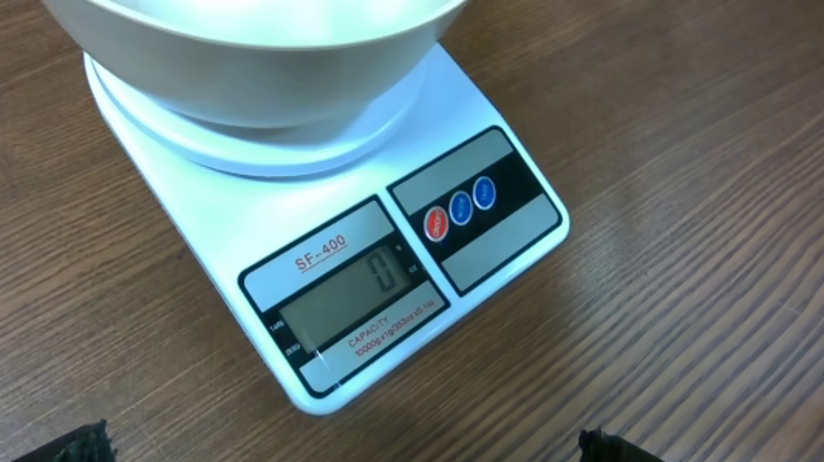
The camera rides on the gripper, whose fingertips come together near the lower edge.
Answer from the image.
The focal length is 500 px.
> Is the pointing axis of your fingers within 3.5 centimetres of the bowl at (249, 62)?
No
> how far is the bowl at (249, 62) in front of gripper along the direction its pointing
Still 7.0 centimetres.
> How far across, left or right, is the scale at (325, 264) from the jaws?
Close to 1.2 centimetres left.
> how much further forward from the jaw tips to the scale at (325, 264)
It's 10.8 centimetres.
